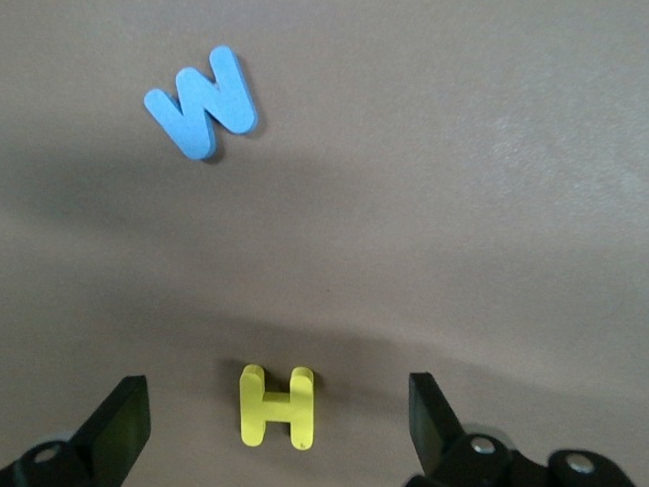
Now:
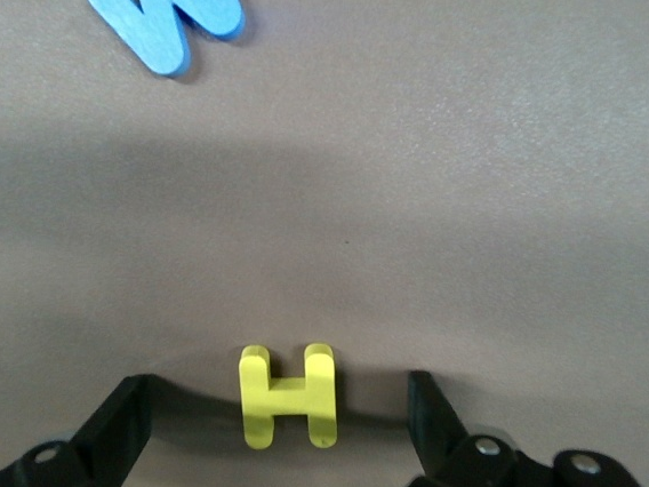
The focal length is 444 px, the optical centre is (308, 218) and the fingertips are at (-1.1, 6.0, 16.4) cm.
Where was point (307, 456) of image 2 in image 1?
[289, 455]
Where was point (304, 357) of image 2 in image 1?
[291, 376]
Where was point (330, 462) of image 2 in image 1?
[308, 461]
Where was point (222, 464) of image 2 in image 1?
[219, 456]
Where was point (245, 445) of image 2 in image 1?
[240, 441]
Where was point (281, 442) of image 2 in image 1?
[269, 442]
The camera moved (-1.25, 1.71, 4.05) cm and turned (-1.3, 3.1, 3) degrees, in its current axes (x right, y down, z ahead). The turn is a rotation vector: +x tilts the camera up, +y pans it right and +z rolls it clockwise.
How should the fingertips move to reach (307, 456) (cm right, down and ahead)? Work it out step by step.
In image 1: (289, 455)
Lens distortion: small
Without the rotation = (289, 455) rotated by (1.3, -3.1, -3) degrees = (277, 444)
Disparity in x = 277 − 307 = -30 px
Pixels from centre = 277 − 308 = -31 px
Depth = (focal length × move right − pixels from centre × move ahead) / disparity = (444 × (-1.25) − (-31) × 4.05) / (-30) = (-555 − (-125.55)) / (-30) = -429.45 / (-30) = 14.3 cm
Right of the camera = (x − centre x) × depth / focal length = (307 − 308) × 14.3 / 444 = 0.0 cm
Down from the camera = (y − centre y) × depth / focal length = (456 − 218) × 14.3 / 444 = 7.7 cm
Offset = (right, down, depth) − fingertips = (0.0, 7.7, 14.3) − (-1.1, 6.0, 16.4) = (1.1, 1.7, -2.1) cm
Between the fingers? maybe
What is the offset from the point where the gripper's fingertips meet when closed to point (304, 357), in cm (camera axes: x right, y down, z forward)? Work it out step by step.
In image 1: (291, 376)
Lens distortion: small
Without the rotation = (291, 376) rotated by (1.3, -3.1, -3) degrees = (275, 366)
Disparity in x = 275 − 304 = -29 px
Pixels from centre = 275 − 308 = -33 px
Depth = (focal length × move right − pixels from centre × move ahead) / disparity = (444 × (-1.25) − (-33) × 4.05) / (-29) = (-555 − (-133.65)) / (-29) = -421.35 / (-29) = 14.5 cm
Right of the camera = (x − centre x) × depth / focal length = (304 − 308) × 14.5 / 444 = -0.1 cm
Down from the camera = (y − centre y) × depth / focal length = (357 − 218) × 14.5 / 444 = 4.5 cm
Offset = (right, down, depth) − fingertips = (-0.1, 4.5, 14.5) − (-1.1, 6.0, 16.4) = (1.0, -1.5, -1.9) cm
Between the fingers? maybe
